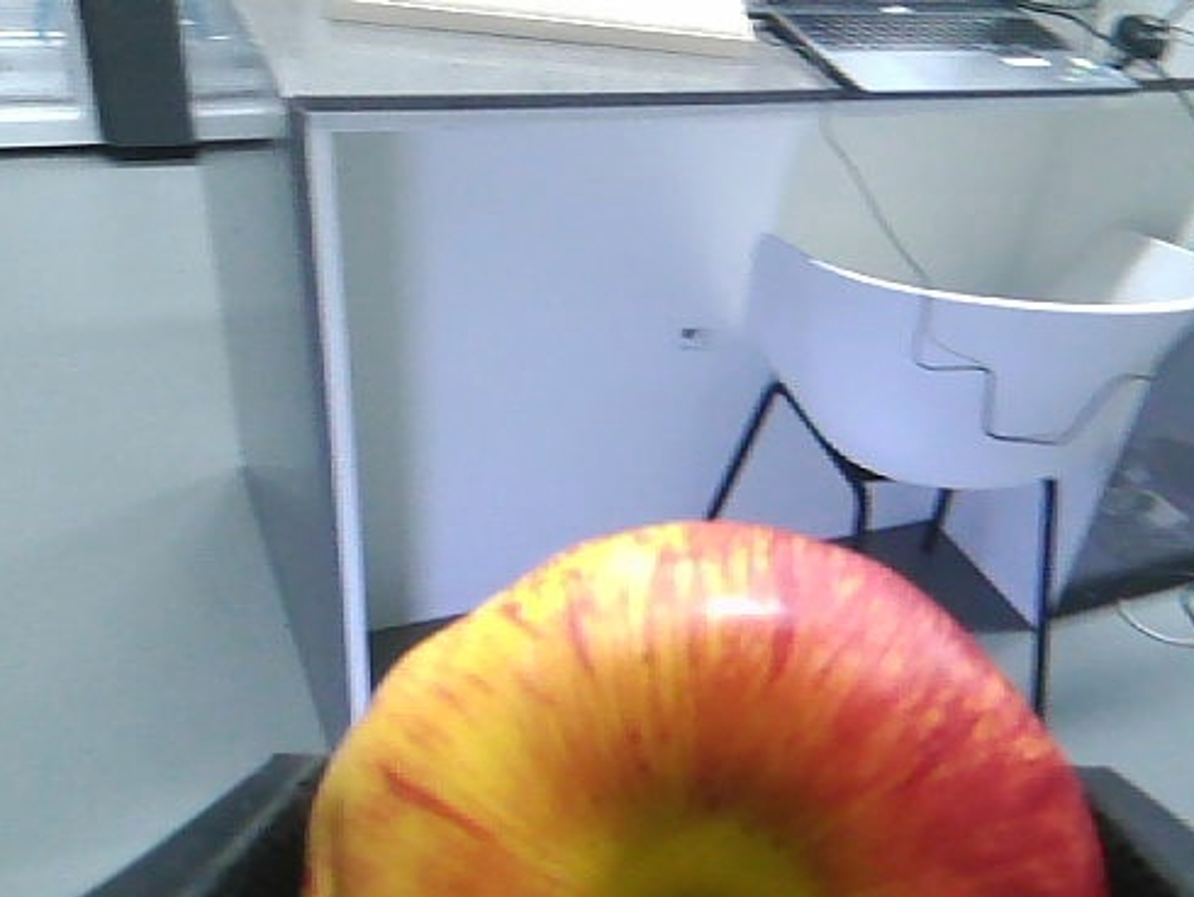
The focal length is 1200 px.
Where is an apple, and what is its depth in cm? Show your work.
Position in the image: (727, 808)
Endpoints: (310, 845), (1100, 845)
Size in the image = 1100 - 310 = 790 px
Real size ≈ 6.7 cm
Distance from the camera = focal length * real size / size in the image = 1200 * 6.7 / 790 = 10.2 cm
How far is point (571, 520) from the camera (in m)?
1.843
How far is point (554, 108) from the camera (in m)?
1.092
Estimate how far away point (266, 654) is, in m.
1.747
